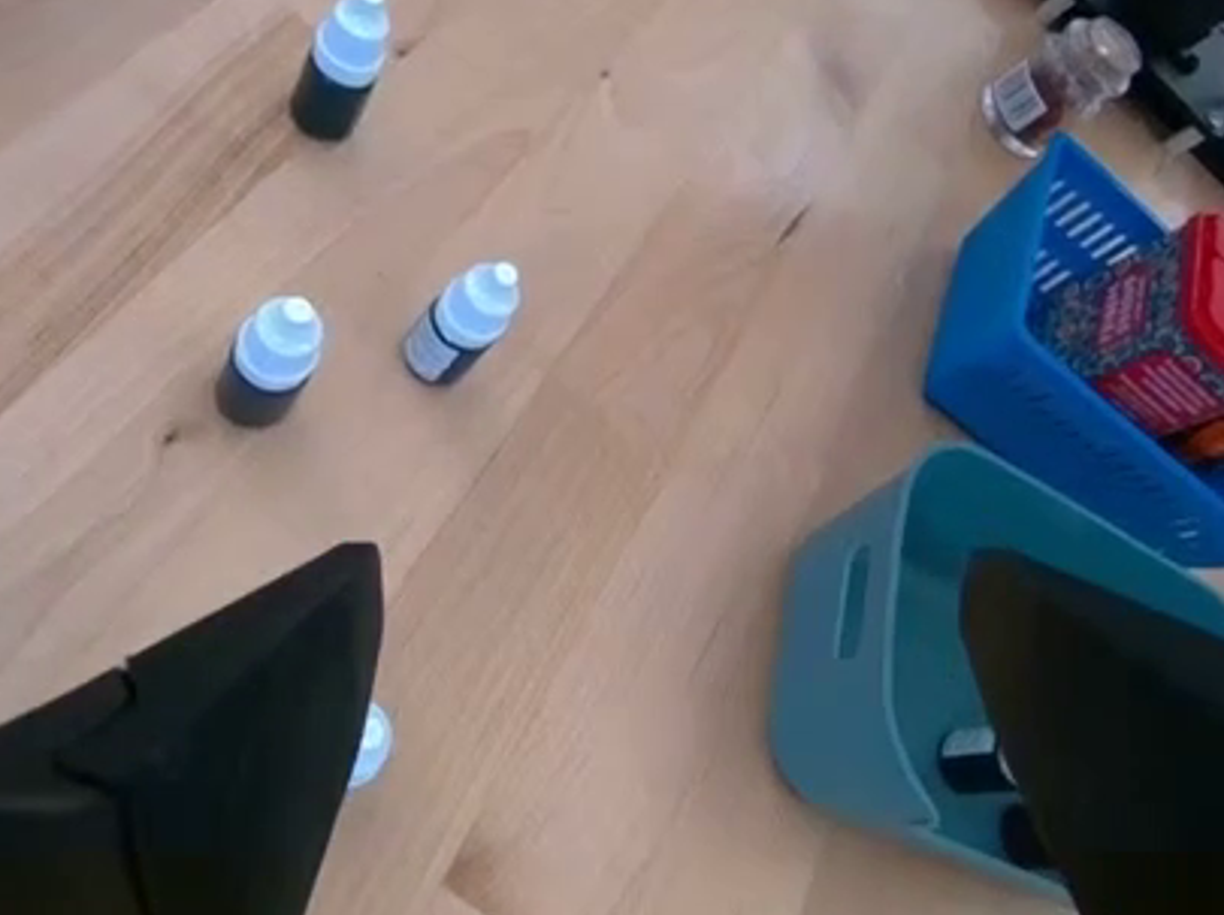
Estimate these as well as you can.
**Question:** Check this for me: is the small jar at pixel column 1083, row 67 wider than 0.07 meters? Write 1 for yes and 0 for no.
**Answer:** 0

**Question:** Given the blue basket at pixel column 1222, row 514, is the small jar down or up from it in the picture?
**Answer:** Up

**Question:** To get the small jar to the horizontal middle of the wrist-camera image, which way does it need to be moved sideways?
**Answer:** Left

